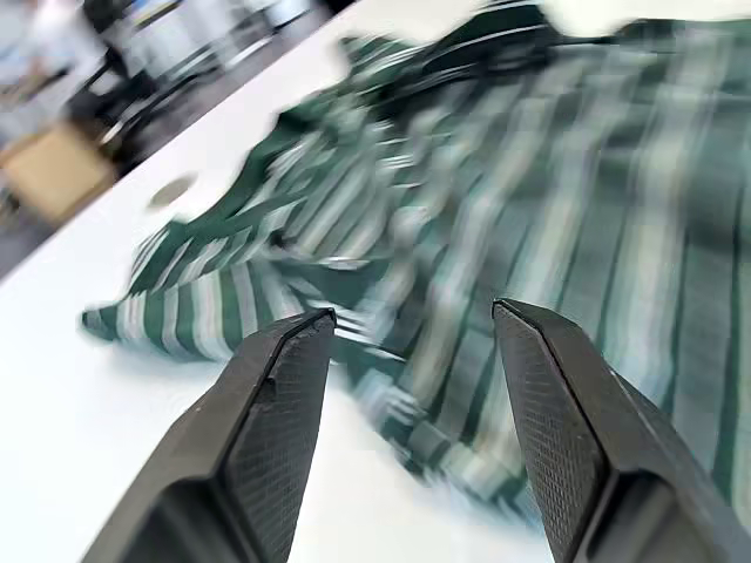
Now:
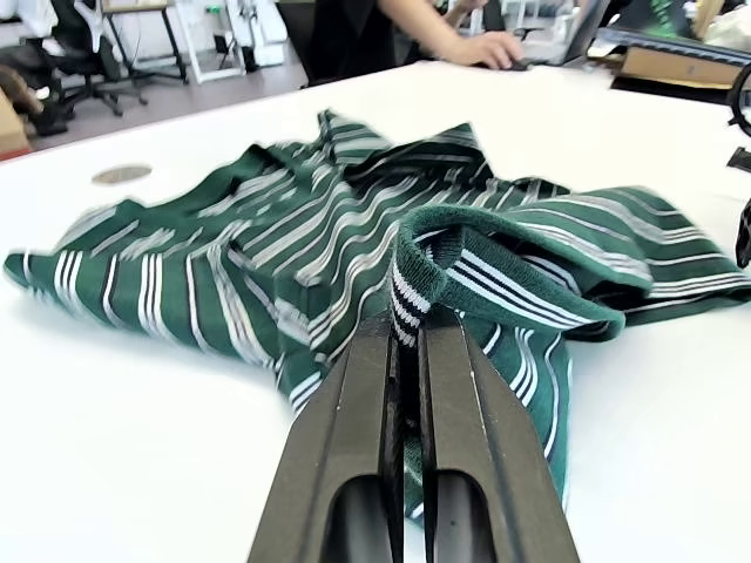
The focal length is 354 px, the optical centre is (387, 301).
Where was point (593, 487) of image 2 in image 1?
out of view
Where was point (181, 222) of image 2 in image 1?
[228, 227]
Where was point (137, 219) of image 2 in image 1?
[191, 238]
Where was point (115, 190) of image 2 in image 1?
[172, 206]
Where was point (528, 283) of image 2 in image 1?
moved
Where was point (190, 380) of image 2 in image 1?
hidden
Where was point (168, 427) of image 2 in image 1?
hidden
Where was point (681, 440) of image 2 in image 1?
out of view
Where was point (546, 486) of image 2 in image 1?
on the gripper
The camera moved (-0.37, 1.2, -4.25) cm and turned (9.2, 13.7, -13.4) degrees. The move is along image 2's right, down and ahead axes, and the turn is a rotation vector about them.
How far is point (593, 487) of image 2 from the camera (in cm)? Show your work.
Match in image 1: out of view, so can't triangulate
Depth by eye ≈ 14.7 cm
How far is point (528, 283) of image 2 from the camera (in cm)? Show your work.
Match in image 1: it moved, so can't triangulate
Depth by eye ≈ 10.3 cm
